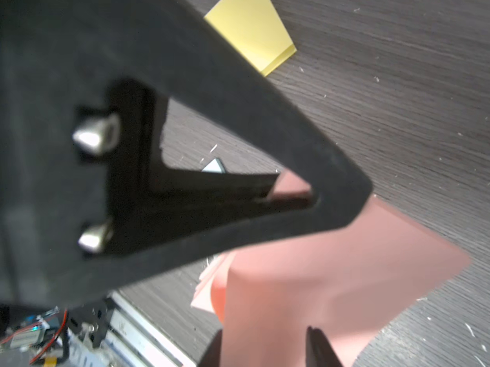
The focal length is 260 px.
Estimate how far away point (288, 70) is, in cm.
22.6
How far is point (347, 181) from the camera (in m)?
0.068
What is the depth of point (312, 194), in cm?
7.0
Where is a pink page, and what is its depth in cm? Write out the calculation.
Pixel: (340, 280)
Opposite edges: (223, 336), (455, 246)
Apparent size = sqrt((455 - 223)^2 + (336 - 246)^2) = 249 px
Physical size ≈ 8.4 cm
Distance from the camera = focal length * physical size / apparent size = 260 * 8.4 / 249 = 8.8 cm
